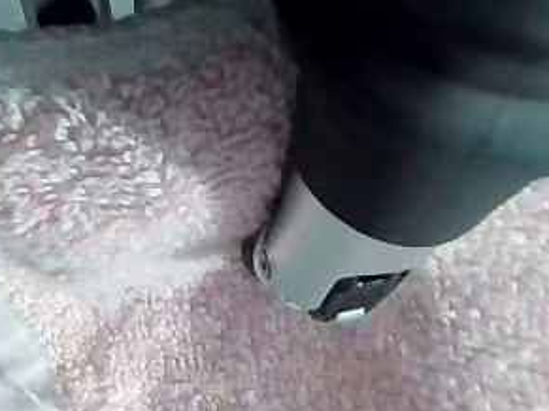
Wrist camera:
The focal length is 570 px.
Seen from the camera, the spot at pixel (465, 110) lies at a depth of 64mm.
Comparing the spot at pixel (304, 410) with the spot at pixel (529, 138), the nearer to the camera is the spot at pixel (529, 138).
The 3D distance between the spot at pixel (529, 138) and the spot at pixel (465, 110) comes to 11mm.
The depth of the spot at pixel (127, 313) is 128mm.
